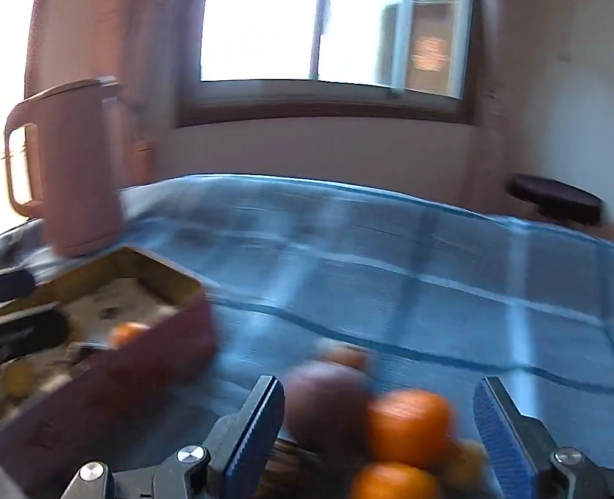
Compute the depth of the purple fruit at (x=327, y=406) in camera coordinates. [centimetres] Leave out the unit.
15.8
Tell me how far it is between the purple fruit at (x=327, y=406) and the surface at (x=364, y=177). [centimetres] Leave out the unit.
162.4
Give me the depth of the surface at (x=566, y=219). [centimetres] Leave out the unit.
154.9
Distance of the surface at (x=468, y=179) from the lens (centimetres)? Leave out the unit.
222.6
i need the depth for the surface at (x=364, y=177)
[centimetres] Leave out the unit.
170.4
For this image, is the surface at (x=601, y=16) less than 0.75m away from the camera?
No.
